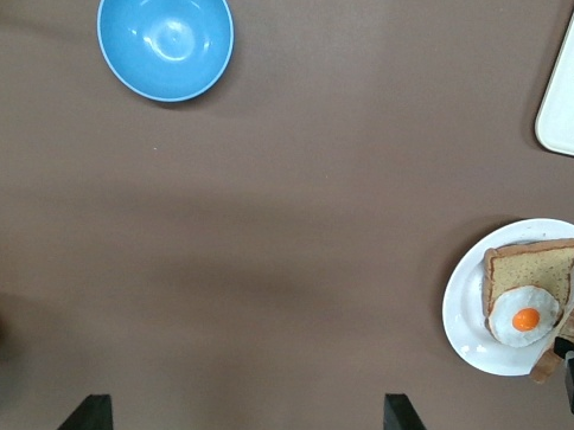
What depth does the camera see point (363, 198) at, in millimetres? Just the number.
578
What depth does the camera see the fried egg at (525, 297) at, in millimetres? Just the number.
595
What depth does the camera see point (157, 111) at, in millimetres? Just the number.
533
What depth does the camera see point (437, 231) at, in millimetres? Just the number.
596
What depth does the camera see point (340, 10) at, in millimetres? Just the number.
522
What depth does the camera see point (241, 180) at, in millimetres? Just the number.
560
